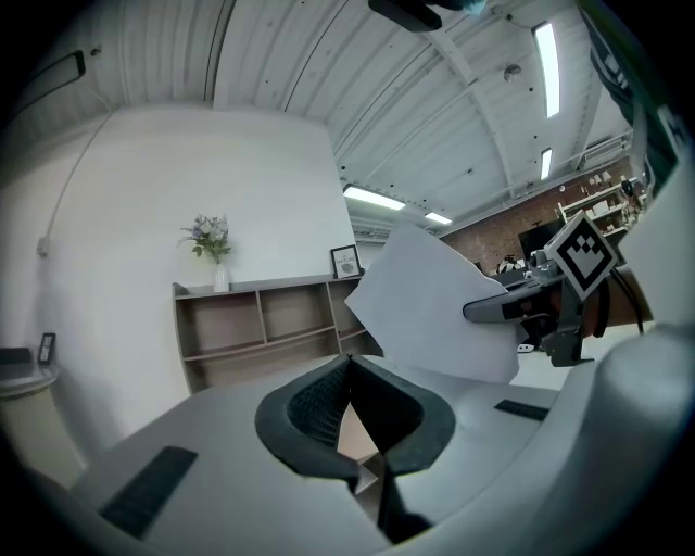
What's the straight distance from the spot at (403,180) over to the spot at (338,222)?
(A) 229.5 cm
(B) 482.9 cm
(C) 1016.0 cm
(A)
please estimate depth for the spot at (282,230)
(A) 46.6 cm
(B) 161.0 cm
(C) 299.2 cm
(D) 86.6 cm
(D)
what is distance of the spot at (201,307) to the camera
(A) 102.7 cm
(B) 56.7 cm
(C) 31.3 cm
(B)
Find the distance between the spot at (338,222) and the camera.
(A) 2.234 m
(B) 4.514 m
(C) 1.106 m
(C)
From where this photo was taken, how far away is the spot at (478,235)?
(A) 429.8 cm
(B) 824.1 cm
(A)
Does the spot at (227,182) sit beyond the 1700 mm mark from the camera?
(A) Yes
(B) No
(B)
